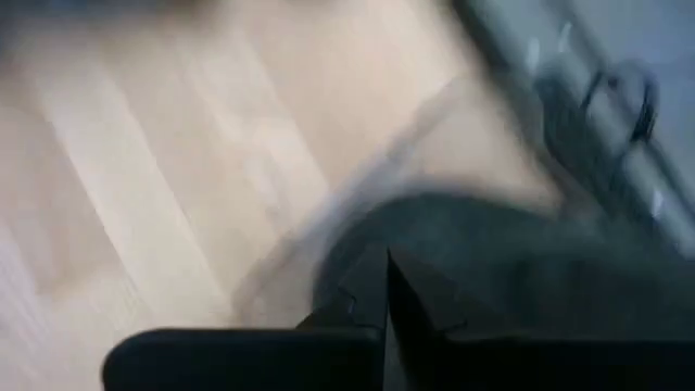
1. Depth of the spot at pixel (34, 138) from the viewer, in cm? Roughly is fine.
23 centimetres
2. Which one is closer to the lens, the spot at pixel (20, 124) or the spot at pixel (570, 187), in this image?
the spot at pixel (20, 124)
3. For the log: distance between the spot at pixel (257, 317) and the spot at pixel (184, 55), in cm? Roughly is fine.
19 centimetres
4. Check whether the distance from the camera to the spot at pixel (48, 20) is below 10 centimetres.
no
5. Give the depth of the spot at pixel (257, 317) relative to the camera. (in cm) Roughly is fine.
23 centimetres
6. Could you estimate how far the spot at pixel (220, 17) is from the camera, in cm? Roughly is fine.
26 centimetres
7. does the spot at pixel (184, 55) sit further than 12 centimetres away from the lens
yes
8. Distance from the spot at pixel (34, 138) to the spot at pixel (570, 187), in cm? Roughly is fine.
39 centimetres
